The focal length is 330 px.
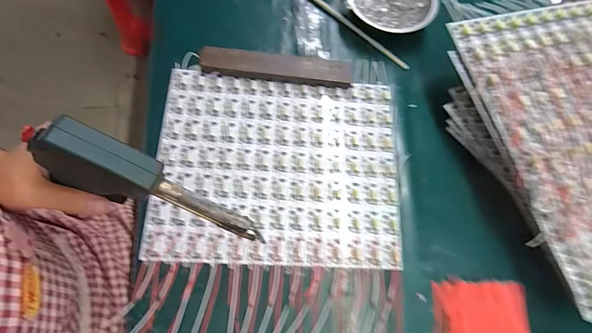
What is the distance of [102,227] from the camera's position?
1.460 feet

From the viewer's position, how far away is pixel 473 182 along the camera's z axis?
1.401 feet

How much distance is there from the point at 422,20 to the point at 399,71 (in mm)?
73

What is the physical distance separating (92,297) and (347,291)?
0.292 m

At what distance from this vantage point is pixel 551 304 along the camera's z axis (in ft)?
1.227

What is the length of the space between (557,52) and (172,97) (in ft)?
1.573

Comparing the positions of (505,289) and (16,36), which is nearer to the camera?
(505,289)

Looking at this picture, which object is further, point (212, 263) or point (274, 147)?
point (274, 147)

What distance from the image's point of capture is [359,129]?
1.391 feet

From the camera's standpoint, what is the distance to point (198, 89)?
431mm

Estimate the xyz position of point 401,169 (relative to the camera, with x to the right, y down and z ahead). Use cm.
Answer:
(13.1, 0.4, 40.6)

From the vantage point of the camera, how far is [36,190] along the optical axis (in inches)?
10.18

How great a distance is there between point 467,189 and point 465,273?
106 mm

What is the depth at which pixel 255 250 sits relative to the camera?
367 millimetres

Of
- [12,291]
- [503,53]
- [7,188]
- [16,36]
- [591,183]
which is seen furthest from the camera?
[16,36]

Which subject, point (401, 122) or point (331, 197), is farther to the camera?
point (401, 122)

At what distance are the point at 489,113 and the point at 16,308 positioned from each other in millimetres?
466

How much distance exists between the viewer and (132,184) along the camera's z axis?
0.241 metres

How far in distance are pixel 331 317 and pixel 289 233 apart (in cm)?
10.0

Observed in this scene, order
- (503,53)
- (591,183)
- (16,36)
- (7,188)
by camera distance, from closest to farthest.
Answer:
1. (7,188)
2. (591,183)
3. (503,53)
4. (16,36)

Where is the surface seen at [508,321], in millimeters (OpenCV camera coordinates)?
(229, 168, 352)

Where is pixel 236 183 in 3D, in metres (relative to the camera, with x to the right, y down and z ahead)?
(-0.072, 0.021, 0.391)

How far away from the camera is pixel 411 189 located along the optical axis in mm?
401
